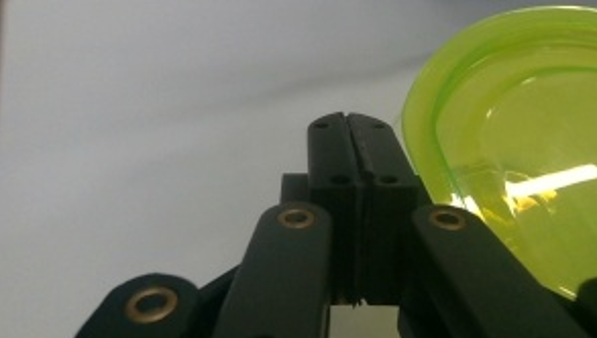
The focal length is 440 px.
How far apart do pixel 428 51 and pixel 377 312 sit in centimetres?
11.5

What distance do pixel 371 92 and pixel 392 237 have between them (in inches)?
4.04

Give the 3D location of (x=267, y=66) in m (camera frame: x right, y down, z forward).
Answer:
(-0.012, -0.042, 0.180)

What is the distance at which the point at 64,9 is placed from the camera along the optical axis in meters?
0.186

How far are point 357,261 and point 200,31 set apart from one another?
0.445ft

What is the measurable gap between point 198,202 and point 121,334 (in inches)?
3.64

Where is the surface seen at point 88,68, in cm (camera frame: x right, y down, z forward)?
(-8.1, -3.9, 17.2)

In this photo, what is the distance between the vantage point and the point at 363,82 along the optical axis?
17.9 cm

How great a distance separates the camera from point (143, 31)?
183 mm

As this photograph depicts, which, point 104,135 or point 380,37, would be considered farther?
point 380,37

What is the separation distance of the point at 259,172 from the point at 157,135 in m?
0.039

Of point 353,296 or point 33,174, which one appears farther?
point 33,174

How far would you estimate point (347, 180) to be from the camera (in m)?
0.089

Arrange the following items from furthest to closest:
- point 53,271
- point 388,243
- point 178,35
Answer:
point 178,35
point 53,271
point 388,243

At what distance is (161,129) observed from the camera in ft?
0.530

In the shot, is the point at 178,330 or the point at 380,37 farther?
the point at 380,37

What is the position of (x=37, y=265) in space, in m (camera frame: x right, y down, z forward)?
(-0.078, 0.029, 0.134)

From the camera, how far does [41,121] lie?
15.9 centimetres

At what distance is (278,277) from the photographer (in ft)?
0.209

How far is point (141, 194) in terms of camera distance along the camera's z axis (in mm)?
148

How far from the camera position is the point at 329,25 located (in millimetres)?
193

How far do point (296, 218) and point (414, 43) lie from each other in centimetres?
13.9

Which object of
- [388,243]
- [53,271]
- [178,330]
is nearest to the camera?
[178,330]
